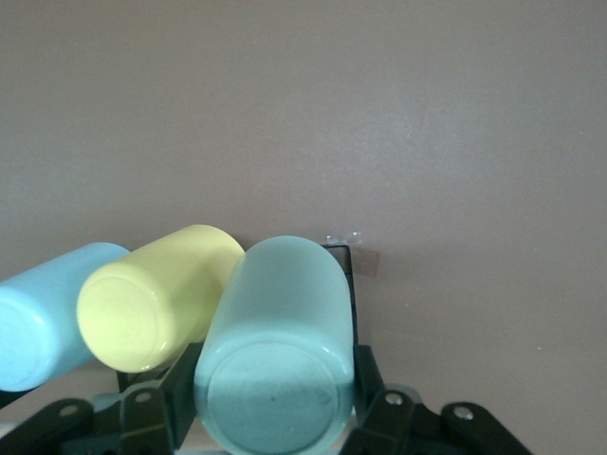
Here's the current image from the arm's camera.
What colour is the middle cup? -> Pale yellow
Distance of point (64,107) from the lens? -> 343 mm or so.
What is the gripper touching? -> Nothing that can be clearly seen
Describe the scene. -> Three plastic cups in pastel colours lie on their sides in a row at the lower left, with their closed bases towards the camera. Black gripper parts with screws run along the bottom edge. The rest of the view is a plain, greyish-beige surface with a small piece of clear tape or plastic near the cups.
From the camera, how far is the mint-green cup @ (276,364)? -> 118 mm.
